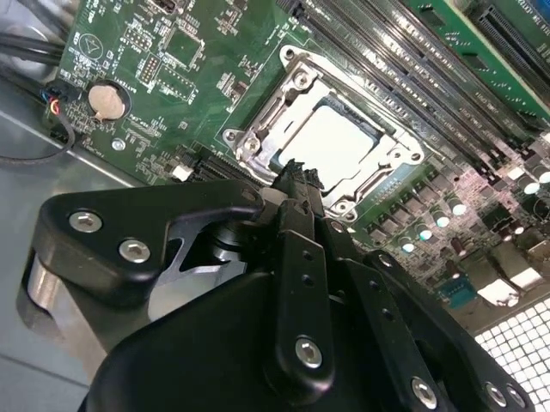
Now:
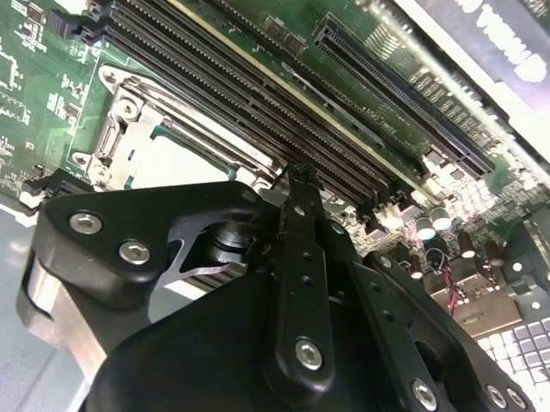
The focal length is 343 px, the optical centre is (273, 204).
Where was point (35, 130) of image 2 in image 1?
[195, 109]
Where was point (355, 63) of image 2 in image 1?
[510, 33]
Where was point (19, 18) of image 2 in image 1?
[223, 6]
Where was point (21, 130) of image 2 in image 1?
[180, 110]
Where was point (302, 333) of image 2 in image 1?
on the gripper
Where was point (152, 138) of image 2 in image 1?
[314, 109]
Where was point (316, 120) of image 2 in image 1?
[458, 88]
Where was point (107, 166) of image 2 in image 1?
[260, 140]
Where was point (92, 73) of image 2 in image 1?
[271, 53]
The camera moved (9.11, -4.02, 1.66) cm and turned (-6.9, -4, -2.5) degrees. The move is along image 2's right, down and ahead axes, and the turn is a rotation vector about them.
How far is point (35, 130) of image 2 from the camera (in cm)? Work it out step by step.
Match in image 1: (195, 109)
Lens distortion: small
Without the rotation = (195, 109) rotated by (6.9, 4, 2.5) degrees = (222, 61)
Disparity in x = 222 − 35 = 187 px
Pixels from centre = 222 − 273 = -51 px
Depth = (focal length × move right − pixels from centre × move ahead) ÷ disparity = (343 × 9.11 − (-51) × 1.66) ÷ 187 = (3124.73 − (-84.66)) ÷ 187 = 3209.39 ÷ 187 = 17.2 cm
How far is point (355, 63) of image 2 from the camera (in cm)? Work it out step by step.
Match in image 1: (510, 33)
Lens distortion: small
Without the rotation = (510, 33) rotated by (6.9, 4, 2.5) degrees = (576, -21)
Disparity in x = 576 − 355 = 221 px
Pixels from centre = 576 − 273 = 303 px
Depth = (focal length × move right − pixels from centre × move ahead) ÷ disparity = (343 × 9.11 − 303 × 1.66) ÷ 221 = (3124.73 − 502.98) ÷ 221 = 2621.75 ÷ 221 = 11.9 cm
